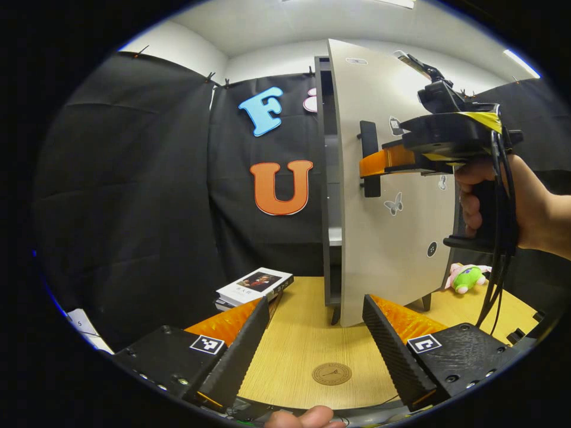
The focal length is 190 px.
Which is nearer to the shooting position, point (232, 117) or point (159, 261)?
point (159, 261)

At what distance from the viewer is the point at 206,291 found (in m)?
0.910

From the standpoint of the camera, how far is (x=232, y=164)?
0.976 meters

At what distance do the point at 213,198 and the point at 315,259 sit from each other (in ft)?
2.165

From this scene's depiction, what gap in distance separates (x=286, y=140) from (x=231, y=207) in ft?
1.600

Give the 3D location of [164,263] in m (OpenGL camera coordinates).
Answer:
(-0.580, -0.253, -0.737)

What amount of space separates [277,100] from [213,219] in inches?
32.75

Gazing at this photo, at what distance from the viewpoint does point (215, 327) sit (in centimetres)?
9.4

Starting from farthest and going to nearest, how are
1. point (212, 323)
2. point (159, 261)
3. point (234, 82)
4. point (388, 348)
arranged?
point (234, 82), point (159, 261), point (212, 323), point (388, 348)

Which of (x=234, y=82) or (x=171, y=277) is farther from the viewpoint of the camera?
(x=234, y=82)

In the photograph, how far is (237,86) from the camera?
94.3cm

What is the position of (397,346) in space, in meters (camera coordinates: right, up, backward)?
(0.052, -0.076, -0.060)

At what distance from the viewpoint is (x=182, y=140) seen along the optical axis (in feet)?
2.612

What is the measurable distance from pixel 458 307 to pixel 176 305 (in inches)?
47.82

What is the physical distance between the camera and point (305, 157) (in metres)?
0.907

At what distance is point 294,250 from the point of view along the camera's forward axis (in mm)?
952

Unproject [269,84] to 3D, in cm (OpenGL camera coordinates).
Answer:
(-14.4, 89.4, -90.9)

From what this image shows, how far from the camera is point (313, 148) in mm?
897

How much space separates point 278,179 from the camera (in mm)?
940

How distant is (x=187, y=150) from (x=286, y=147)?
0.518m

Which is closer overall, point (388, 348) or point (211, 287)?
point (388, 348)

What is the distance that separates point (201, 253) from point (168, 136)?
2.261 feet

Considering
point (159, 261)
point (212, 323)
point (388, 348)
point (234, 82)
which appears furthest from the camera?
point (234, 82)
